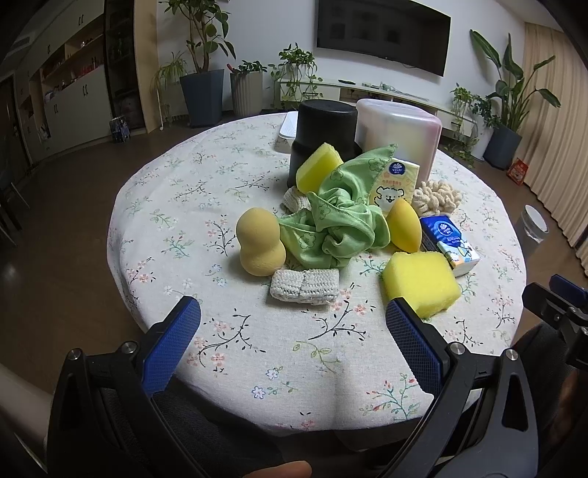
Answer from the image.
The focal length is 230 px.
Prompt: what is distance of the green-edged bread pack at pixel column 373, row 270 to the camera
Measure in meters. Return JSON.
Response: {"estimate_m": null}

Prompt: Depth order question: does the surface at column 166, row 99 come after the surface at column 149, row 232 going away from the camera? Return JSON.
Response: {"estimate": true}

